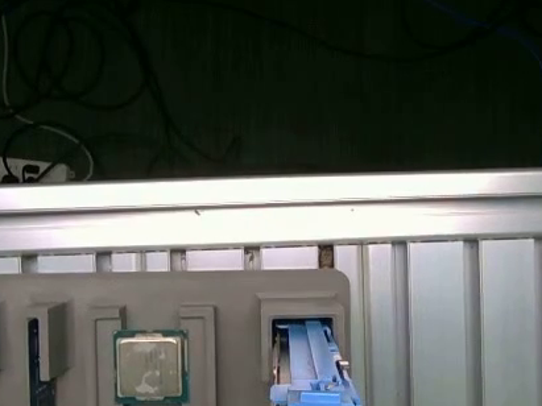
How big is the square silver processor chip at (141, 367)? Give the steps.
Real span ≈ 3.3 cm
Endpoints: (116, 367), (182, 367)
Apparent span = 182 - 116 = 66 px
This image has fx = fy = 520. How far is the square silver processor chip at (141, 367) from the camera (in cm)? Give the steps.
Depth = focal length · real span / apparent span = 520 · 3.3 / 66 = 26.0 cm
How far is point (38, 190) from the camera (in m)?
0.277
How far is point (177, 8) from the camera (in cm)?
109.5
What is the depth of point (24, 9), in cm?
109.3
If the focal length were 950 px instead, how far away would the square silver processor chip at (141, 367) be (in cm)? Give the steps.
Depth = focal length · real span / apparent span = 950 · 3.3 / 66 = 47.5 cm
